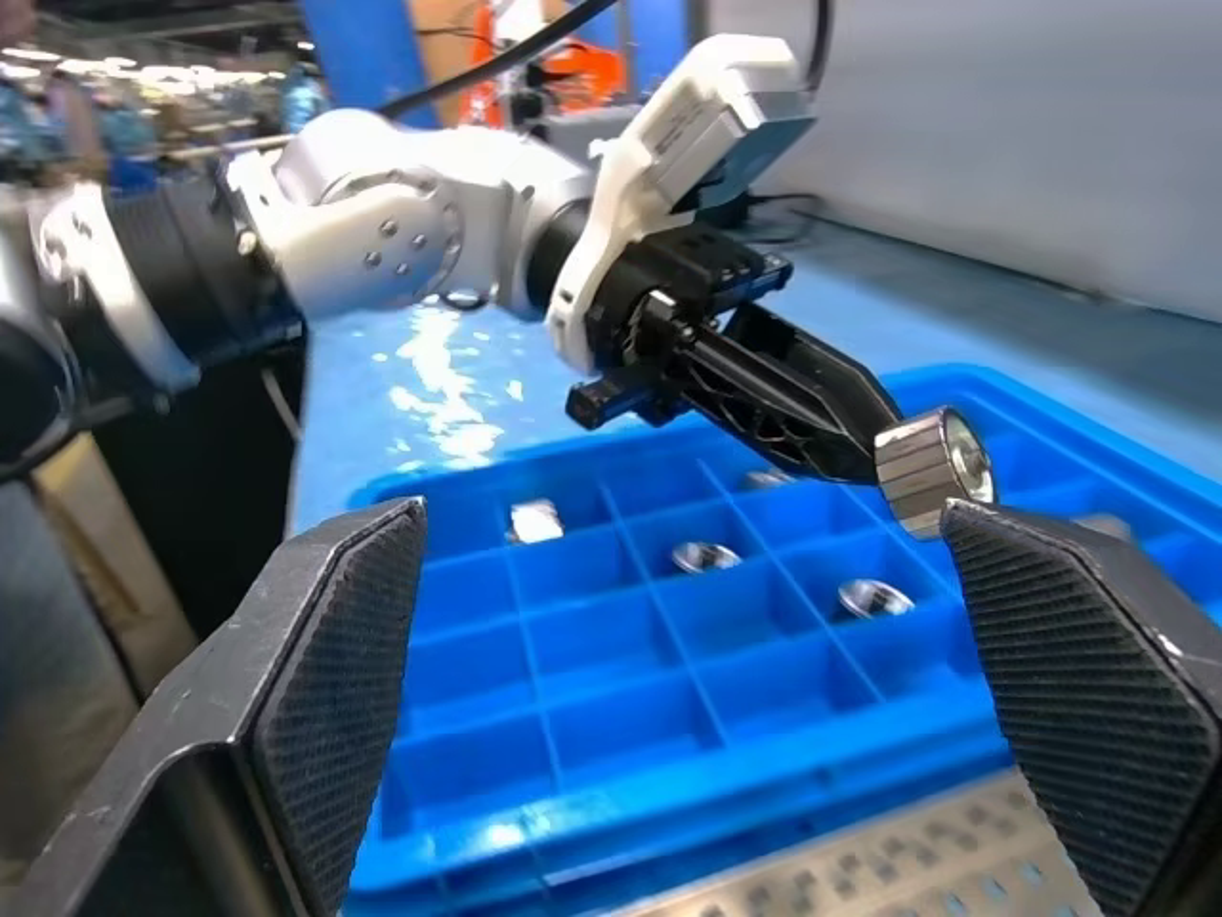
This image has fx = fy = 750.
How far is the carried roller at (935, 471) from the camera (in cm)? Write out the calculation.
Actual size ≈ 2.8 cm
Opposite edges: (884, 497), (982, 448)
Apparent size = √((982 − 884)² + (497 − 448)²) = 110 px
Depth = focal length × actual size ÷ apparent size = 750 × 2.8 ÷ 110 = 19.1 cm
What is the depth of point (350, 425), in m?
0.52
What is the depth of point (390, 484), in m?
0.34
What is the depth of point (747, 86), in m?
0.21
